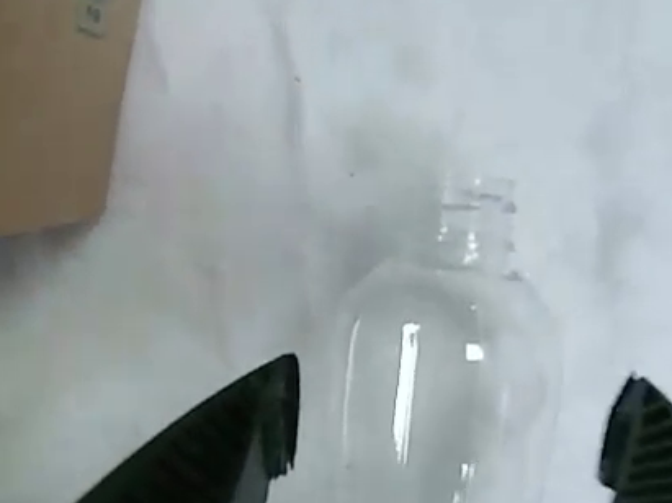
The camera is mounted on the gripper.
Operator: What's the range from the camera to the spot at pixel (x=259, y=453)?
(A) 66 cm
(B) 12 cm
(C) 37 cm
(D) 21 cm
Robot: (B) 12 cm
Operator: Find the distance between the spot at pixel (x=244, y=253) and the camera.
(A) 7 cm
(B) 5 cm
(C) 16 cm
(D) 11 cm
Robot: (C) 16 cm
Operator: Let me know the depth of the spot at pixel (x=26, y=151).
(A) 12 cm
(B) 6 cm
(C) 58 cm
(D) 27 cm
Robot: (A) 12 cm
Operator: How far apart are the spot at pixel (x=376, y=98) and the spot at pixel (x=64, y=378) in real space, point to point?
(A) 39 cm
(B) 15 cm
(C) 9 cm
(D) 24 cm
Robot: (C) 9 cm
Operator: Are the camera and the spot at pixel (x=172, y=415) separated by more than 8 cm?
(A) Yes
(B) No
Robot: (A) Yes
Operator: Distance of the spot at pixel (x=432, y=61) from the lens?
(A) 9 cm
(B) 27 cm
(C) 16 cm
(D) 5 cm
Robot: (C) 16 cm
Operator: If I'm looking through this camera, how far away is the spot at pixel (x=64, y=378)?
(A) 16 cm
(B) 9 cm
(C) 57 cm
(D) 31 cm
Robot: (A) 16 cm
